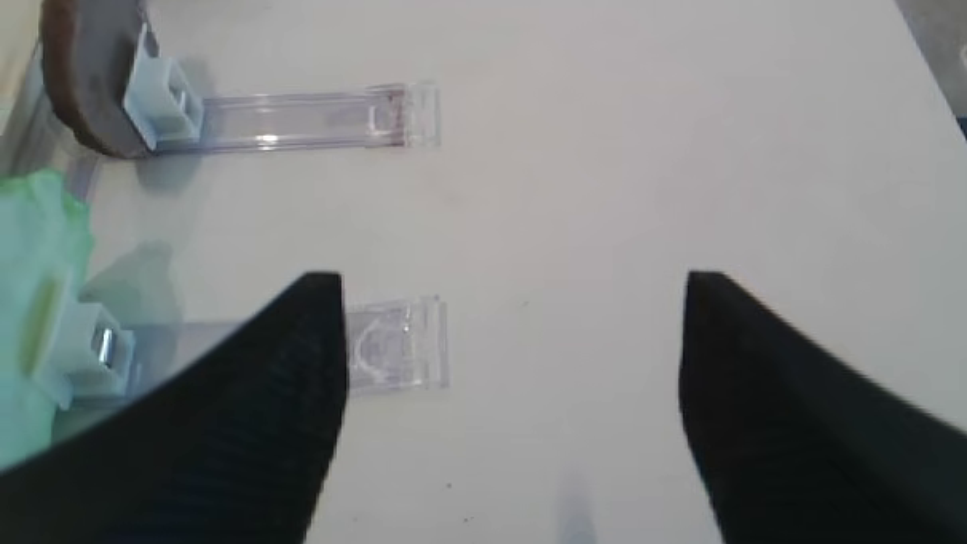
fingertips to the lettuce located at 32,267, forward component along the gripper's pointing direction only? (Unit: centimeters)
Around 14.5cm to go.

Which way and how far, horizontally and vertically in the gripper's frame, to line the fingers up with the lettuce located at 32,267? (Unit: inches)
Move the gripper 6.8in to the left and 2.8in down.

